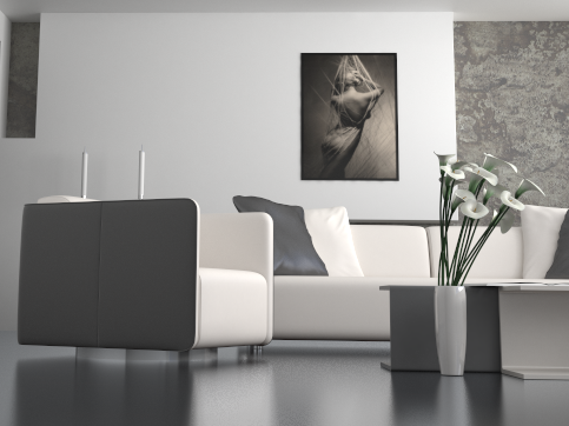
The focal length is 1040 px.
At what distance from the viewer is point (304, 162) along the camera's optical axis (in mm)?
7997

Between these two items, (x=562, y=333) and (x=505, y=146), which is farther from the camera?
(x=505, y=146)

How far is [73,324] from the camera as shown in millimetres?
4386

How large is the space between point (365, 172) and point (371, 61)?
34.2 inches

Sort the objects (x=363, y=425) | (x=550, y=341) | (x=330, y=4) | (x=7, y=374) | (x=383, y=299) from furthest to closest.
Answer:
(x=330, y=4)
(x=383, y=299)
(x=550, y=341)
(x=7, y=374)
(x=363, y=425)

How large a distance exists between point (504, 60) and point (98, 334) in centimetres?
507

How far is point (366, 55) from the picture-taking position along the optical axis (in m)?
8.07

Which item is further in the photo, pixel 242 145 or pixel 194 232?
pixel 242 145

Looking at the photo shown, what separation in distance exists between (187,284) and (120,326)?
357 mm

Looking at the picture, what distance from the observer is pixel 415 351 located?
3.96 meters

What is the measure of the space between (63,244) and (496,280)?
2339mm

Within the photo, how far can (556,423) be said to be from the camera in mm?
2322

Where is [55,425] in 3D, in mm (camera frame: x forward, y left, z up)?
(2072, 453, -419)

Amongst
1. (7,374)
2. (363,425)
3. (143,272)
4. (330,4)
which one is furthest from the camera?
(330,4)

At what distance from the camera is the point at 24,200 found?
7950mm

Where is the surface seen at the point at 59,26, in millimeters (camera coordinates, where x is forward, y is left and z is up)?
(8070, 1790, 1483)

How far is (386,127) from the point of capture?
803cm

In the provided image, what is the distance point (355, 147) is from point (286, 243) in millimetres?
2464

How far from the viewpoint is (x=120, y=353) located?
436cm

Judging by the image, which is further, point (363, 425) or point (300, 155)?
point (300, 155)

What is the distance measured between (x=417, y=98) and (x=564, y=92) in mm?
1232

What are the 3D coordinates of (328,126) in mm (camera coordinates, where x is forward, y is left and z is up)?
(8020, -334, 670)

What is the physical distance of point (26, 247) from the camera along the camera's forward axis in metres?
4.52
